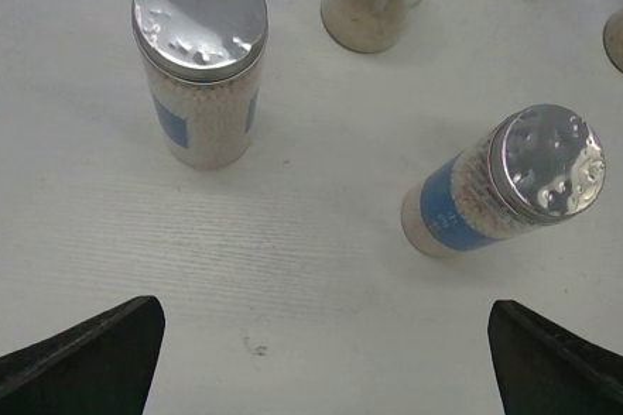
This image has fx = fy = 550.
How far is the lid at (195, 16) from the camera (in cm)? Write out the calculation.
True size ≈ 5.4 cm
Opposite edges: (133, 16), (266, 16)
Size in the image = 266 - 133 = 133 px
Distance from the camera = focal length * true size / size in the image = 550 * 5.4 / 133 = 22.3 cm
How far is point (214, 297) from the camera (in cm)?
35.6
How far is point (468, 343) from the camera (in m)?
0.390
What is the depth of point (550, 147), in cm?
25.8
